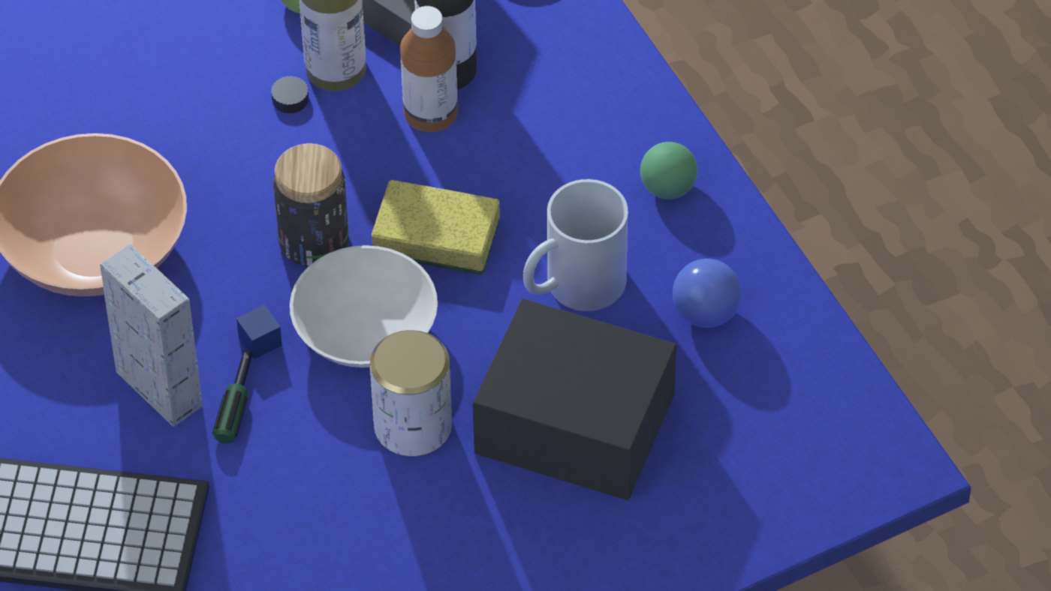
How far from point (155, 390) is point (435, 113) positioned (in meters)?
0.433

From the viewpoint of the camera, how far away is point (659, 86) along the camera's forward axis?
4059 mm

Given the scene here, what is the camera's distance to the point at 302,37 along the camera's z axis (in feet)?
13.209

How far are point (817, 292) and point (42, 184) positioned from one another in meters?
0.771

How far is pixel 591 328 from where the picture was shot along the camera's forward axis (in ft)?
12.374

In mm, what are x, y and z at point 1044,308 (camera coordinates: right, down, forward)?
(645, 16, 4969)

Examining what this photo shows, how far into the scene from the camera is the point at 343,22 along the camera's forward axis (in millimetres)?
3978

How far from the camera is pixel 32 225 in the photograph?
3941 millimetres

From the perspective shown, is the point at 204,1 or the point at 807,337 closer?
the point at 807,337

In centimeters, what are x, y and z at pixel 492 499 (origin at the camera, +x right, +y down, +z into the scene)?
(-3.1, 19.2, 375.8)

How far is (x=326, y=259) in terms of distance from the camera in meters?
3.877

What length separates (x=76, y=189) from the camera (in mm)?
3966

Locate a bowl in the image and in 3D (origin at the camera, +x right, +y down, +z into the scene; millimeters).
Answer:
(360, 301), at (-160, 6, 3893)

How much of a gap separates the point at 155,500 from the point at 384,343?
0.854 ft

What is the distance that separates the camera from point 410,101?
13.119ft

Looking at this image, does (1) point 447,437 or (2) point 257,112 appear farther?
(2) point 257,112

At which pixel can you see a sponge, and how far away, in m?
[438,226], 3.912 m

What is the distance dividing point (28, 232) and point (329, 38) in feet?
1.172

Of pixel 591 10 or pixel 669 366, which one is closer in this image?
pixel 669 366
